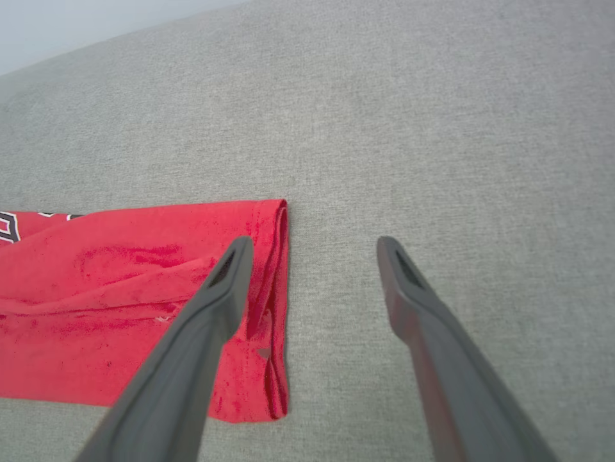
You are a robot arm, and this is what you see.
[request] Quick one: how much further out is the spot at pixel (539, 172) than the spot at pixel (506, 328)?
(a) 6 millimetres
(b) 25 millimetres
(c) 3 millimetres
(d) 12 millimetres
[reply] b
[request] Tell me if the spot at pixel (590, 343) is nearer to the camera than 100 millimetres.
(a) Yes
(b) No
[reply] b
[request] Please report the distance between the lens and the spot at pixel (309, 293).
(a) 353 millimetres
(b) 190 millimetres
(c) 655 millimetres
[reply] b
[request] Can you measure the spot at pixel (539, 172) to the spot at pixel (131, 277)?
(a) 685 millimetres
(b) 160 millimetres
(c) 260 millimetres
(d) 422 millimetres
[reply] c
